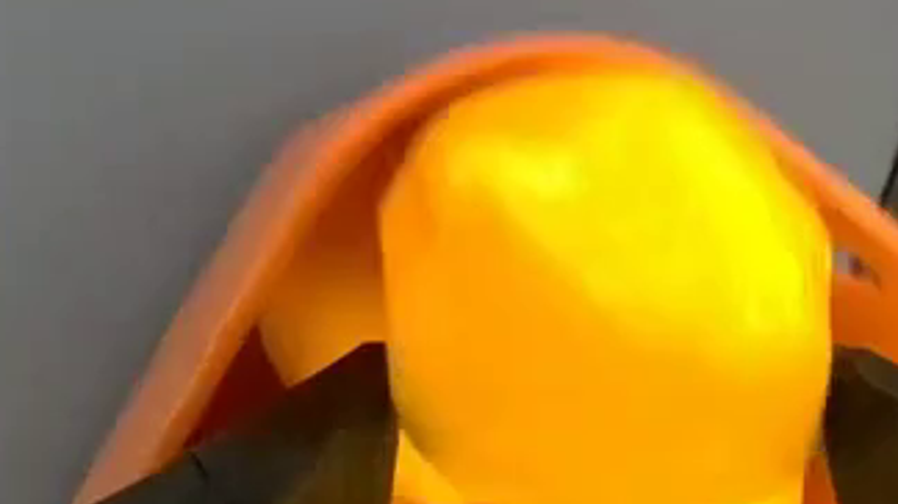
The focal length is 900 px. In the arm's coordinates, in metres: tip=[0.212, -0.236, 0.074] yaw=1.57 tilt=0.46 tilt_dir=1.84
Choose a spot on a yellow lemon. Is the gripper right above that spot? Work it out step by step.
Yellow lemon: pixel (605, 306)
Spot straight below the gripper: (583, 384)
Gap right in the picture ~ -0.009 m (as if seen from straight overhead; perspective puts the point's pixel right of the landing spot)
Gap up in the picture ~ 0.017 m
Picture right, in the arm's axes = (cos(yaw), sin(yaw)) = (cos(1.57), sin(1.57)) = (0.001, 1.000)
Picture up, in the arm's axes = (-sin(yaw), cos(yaw)) = (-1.000, 0.001)
Move = gap right * picture right + gap up * picture up = -0.009 * (0.001, 1.000) + 0.017 * (-1.000, 0.001) = (-0.017, -0.009) m
Target = tip + move = (0.212, -0.236) + (-0.017, -0.009) = (0.195, -0.245) m
Distance to move = sqrt((-0.017)**2 + (-0.009)**2) = 0.019 m
Lined up (within 0.02 m)? 0.019 < 0.02, so yes
